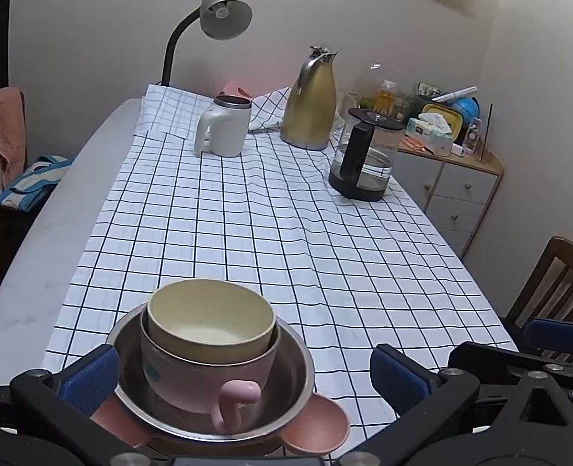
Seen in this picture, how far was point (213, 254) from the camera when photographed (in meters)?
0.58

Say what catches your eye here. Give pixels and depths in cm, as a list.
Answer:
- pink mug (198,376): 27.2 cm
- cream bowl (211,319): 32.4 cm
- steel bowl (292,376): 34.0 cm
- checked tablecloth (276,229): 67.7 cm
- pink plate (318,429): 32.0 cm
- bare table (41,260): 47.5 cm

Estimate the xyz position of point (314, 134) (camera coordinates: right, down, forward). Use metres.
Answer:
(0.079, -0.268, 1.040)

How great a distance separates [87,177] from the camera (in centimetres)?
69.1

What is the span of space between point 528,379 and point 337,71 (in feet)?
4.64

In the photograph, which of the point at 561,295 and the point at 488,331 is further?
the point at 561,295

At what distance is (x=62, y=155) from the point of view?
1.29 m

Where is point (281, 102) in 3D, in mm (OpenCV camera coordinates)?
(-12, -418, 1212)

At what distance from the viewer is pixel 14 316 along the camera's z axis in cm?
38.3

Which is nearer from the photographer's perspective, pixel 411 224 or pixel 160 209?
pixel 160 209

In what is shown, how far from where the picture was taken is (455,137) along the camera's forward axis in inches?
53.76

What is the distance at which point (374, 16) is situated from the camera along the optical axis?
125.9cm

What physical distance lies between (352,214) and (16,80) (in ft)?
4.13

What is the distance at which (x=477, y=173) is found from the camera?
1314 millimetres

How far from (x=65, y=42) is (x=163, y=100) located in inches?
20.25

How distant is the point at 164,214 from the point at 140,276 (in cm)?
16.6

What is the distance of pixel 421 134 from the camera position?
4.155 feet
